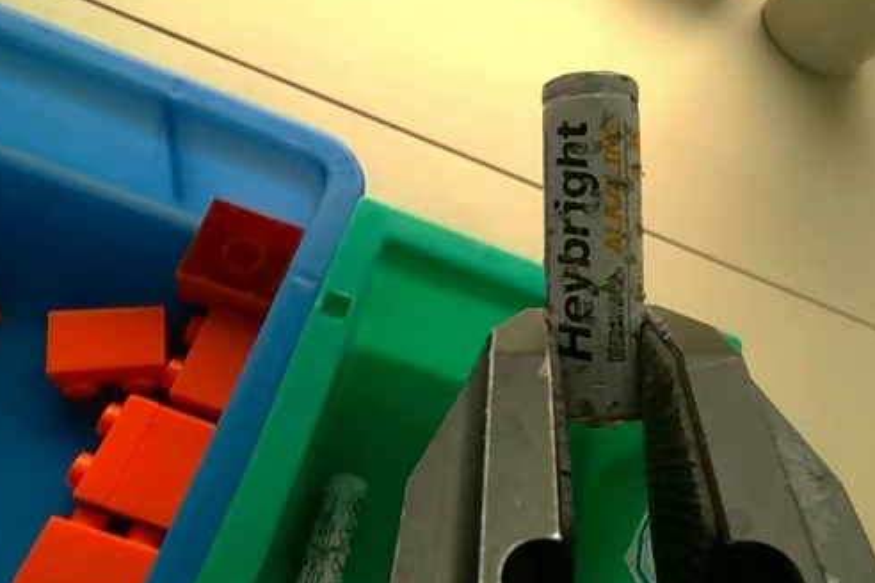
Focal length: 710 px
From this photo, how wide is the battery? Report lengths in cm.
1.3cm

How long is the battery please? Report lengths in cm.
4.6cm

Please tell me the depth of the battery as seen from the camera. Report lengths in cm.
9.3cm

